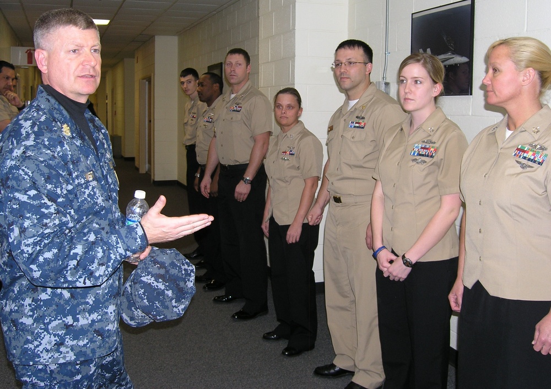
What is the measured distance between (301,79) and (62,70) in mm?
2585

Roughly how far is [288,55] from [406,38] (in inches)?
40.9

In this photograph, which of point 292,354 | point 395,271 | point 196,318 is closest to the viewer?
point 395,271

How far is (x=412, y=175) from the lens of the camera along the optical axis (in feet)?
7.11

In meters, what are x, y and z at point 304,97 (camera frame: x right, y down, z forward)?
(0.22, -0.74, 3.83)

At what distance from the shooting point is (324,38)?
3.83 metres

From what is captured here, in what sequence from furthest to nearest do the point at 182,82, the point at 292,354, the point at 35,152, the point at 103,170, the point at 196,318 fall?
the point at 182,82
the point at 196,318
the point at 292,354
the point at 103,170
the point at 35,152

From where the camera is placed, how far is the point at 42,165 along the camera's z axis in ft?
4.05

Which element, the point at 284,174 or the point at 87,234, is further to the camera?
the point at 284,174

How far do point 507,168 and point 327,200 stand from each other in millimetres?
1287

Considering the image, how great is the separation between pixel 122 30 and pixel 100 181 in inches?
326

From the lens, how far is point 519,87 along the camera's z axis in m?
1.75

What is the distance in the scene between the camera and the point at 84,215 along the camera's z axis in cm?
133

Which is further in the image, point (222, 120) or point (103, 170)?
point (222, 120)

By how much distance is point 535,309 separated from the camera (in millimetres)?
1707

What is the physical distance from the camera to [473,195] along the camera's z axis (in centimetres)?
186

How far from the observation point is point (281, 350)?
10.2 feet

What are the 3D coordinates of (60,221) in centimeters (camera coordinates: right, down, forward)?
(-52, 7, 122)

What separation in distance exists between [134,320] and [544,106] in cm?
155

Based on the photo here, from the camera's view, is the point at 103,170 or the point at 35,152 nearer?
the point at 35,152

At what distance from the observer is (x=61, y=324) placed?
1340 mm

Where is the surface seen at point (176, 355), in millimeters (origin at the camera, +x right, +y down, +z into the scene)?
(-608, 982, 3062)

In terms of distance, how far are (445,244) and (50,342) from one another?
62.9 inches
